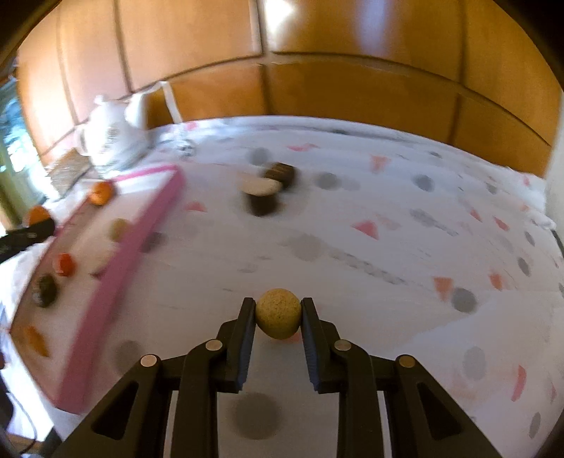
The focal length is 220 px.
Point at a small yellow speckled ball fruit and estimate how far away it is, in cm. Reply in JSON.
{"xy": [279, 313], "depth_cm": 10.6}
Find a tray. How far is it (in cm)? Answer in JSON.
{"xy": [123, 268], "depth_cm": 16.1}
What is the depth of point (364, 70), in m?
0.271
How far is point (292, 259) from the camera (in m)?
0.180
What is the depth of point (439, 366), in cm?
10.4
